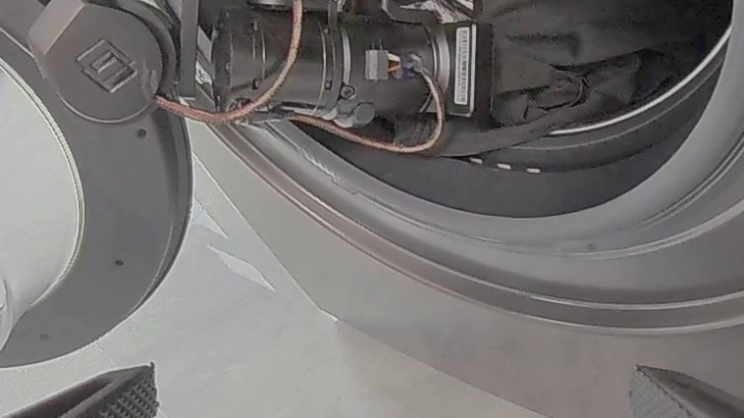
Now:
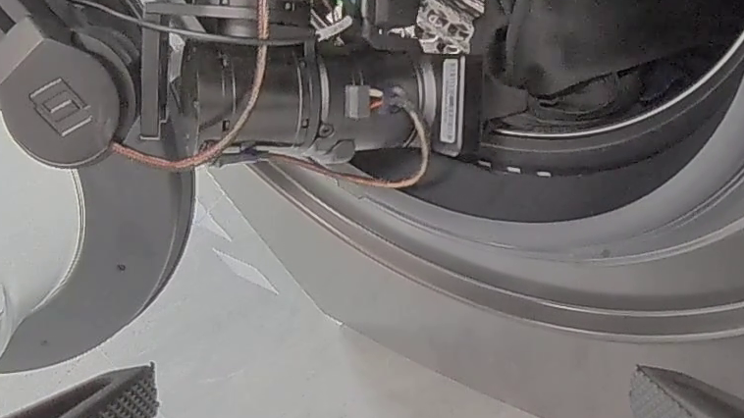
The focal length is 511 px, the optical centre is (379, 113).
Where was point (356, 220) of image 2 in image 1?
[350, 215]
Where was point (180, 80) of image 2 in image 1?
moved
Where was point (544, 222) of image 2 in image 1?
[532, 217]
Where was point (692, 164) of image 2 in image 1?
[672, 160]
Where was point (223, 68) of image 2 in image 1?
moved
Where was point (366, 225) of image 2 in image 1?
[359, 220]
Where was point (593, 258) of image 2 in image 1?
[579, 252]
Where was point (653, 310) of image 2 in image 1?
[638, 303]
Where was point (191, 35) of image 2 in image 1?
moved
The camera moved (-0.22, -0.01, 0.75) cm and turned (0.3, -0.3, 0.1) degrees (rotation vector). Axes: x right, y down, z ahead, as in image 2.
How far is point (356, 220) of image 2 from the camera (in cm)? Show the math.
Same point in image 1: (350, 215)
Lens distortion: small
With the camera's turn undone = (350, 215) rotated by (-0.3, 0.3, -0.1) degrees = (353, 218)
Shift in x = 353 − 356 = -3 px, too small to triangulate
Depth ≈ 36.2 cm
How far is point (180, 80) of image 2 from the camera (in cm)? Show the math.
Same point in image 1: it moved, so can't triangulate
Depth ≈ 20.7 cm
